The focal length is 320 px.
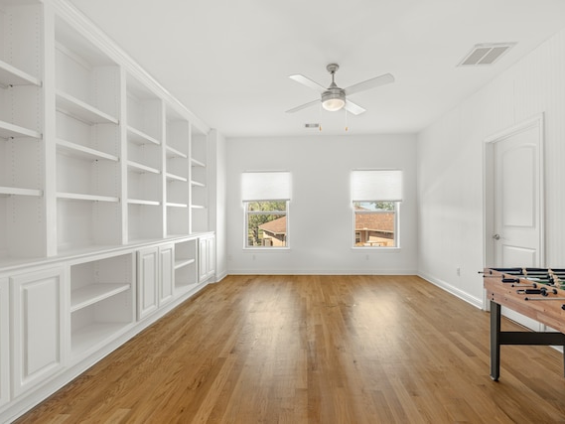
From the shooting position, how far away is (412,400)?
211cm

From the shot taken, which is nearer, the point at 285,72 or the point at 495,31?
the point at 495,31

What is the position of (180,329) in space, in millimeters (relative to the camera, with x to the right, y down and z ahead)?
(-1125, 1293, 3546)

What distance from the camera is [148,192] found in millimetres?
4192

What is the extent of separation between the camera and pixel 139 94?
406cm

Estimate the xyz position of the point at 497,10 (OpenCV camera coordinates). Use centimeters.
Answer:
(175, -163, 254)

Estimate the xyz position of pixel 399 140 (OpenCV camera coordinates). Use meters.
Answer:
(2.43, -1.48, 6.54)

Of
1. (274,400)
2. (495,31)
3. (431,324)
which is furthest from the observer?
(431,324)

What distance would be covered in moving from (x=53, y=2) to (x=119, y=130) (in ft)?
3.71

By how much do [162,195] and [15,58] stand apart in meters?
2.09

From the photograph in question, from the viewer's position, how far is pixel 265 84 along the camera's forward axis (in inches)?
158

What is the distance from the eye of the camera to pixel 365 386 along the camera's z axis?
2.28 metres

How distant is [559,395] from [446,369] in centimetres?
70

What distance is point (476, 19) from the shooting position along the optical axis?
266 centimetres

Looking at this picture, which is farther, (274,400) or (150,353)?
(150,353)

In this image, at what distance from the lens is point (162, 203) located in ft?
13.6

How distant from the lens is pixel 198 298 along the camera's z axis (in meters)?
4.88

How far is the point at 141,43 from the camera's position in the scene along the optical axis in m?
3.08

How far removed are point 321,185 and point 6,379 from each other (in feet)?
18.2

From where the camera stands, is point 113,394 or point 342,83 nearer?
point 113,394

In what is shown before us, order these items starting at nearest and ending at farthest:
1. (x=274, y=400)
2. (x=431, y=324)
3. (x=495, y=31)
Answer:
(x=274, y=400) < (x=495, y=31) < (x=431, y=324)

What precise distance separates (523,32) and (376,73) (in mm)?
1369

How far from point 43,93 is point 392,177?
229 inches
